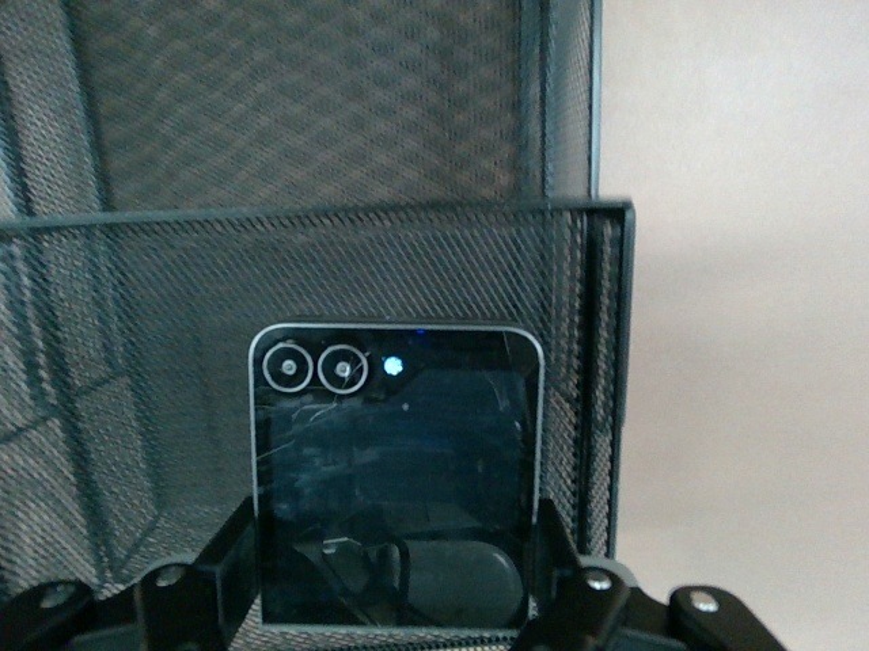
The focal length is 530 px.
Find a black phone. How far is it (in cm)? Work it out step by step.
Pixel: (397, 433)
Endpoints: (254, 475), (538, 477)
Span in pixels = √((538 − 254)² + (477 − 475)²) = 284 px
Real span ≈ 7.1 cm
Depth = focal length × real span / span in pixels = 530 × 7.1 / 284 = 13.2 cm
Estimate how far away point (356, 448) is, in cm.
13.1
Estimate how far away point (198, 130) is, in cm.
28.5
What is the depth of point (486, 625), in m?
0.133
